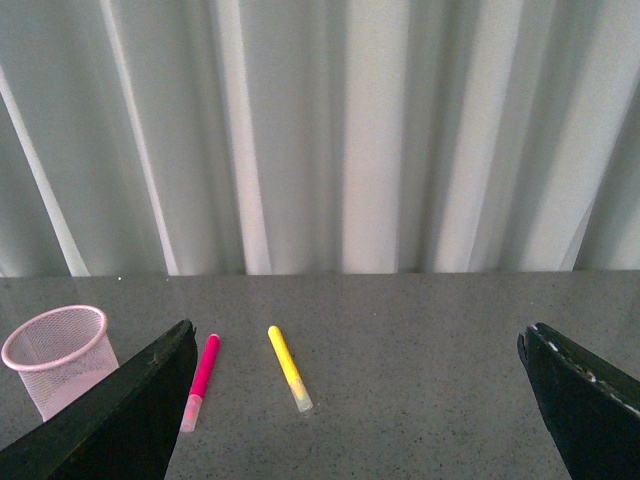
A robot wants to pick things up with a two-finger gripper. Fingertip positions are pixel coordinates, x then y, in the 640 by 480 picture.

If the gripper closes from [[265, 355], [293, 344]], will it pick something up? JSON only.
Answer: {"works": true}

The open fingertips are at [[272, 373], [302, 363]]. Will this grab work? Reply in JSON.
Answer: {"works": true}

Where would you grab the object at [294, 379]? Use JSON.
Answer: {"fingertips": [[271, 369], [300, 361]]}

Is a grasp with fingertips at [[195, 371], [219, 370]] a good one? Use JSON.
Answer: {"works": true}

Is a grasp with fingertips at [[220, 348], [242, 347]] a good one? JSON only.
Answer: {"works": false, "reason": "finger_hits_object"}

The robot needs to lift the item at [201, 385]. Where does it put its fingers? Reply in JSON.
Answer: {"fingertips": [[193, 376], [219, 375]]}

